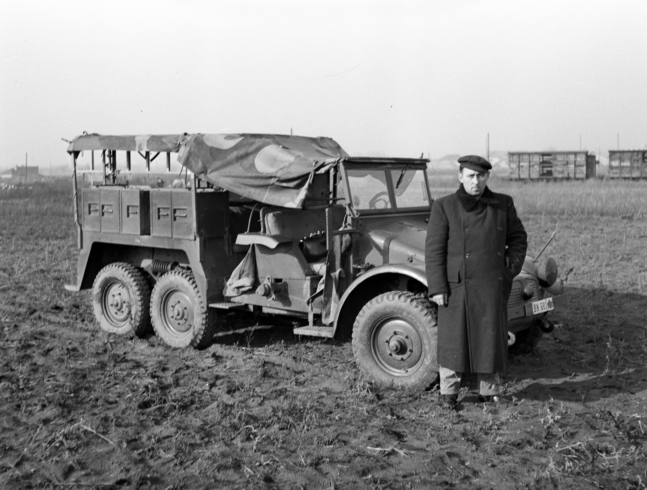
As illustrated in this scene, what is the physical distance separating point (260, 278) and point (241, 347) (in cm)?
80

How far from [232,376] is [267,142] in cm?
223

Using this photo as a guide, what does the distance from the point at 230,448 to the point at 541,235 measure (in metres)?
11.1

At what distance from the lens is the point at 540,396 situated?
5.74 metres

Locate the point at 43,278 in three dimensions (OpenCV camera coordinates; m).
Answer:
(-3.98, 0.48, 10.79)

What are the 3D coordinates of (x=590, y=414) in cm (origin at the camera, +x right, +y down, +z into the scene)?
(186, 118, 529)

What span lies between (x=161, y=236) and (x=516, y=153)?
31.1m

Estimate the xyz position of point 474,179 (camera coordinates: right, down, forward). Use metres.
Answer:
(1.03, -0.45, 5.17)

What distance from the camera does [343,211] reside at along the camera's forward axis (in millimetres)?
6750

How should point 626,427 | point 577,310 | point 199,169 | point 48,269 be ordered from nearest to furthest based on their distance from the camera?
point 626,427, point 199,169, point 577,310, point 48,269

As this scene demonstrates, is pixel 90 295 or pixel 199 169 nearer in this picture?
pixel 199 169

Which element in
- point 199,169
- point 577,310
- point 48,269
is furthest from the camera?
point 48,269

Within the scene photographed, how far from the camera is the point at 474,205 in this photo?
521cm

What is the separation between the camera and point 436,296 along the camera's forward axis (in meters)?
5.28

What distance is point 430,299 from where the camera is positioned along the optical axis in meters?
5.67

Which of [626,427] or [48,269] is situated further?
[48,269]

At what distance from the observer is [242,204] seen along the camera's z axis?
8.02 metres

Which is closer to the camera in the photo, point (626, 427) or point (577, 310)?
point (626, 427)

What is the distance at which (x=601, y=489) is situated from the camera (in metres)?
4.01

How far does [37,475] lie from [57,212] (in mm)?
17794

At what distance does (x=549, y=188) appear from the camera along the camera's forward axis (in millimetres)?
30672

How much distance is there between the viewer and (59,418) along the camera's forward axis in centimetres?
520

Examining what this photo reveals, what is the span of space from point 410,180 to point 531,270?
1.45 meters
